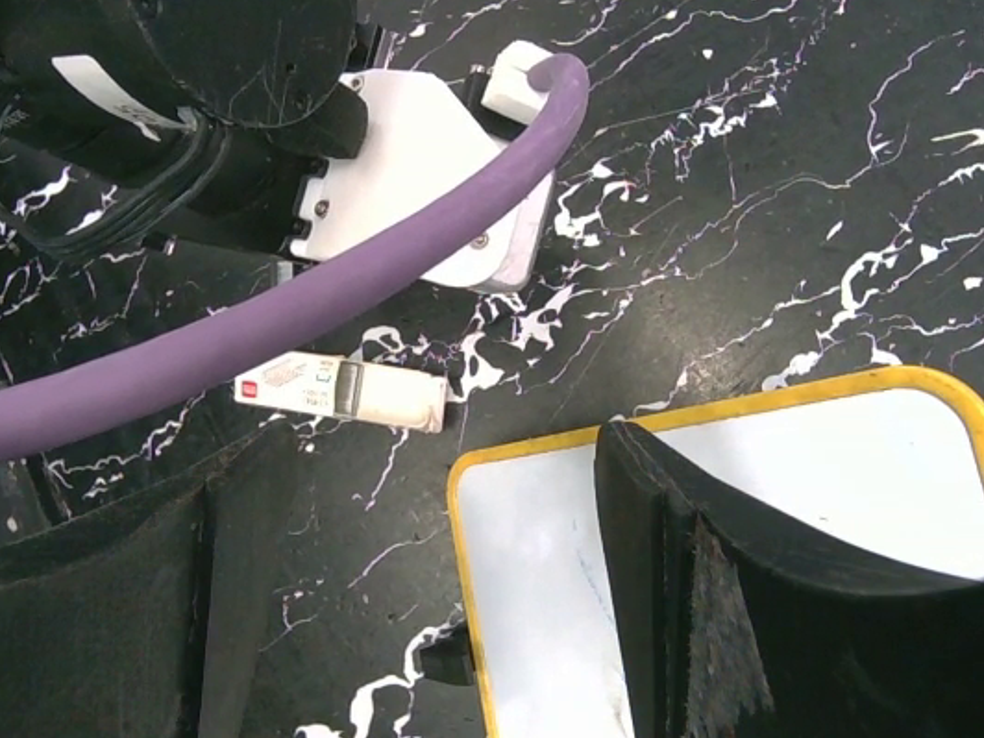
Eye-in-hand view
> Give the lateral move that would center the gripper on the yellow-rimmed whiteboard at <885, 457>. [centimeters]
right 11.5 cm
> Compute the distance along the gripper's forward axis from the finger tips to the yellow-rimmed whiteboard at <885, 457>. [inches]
0.7 in
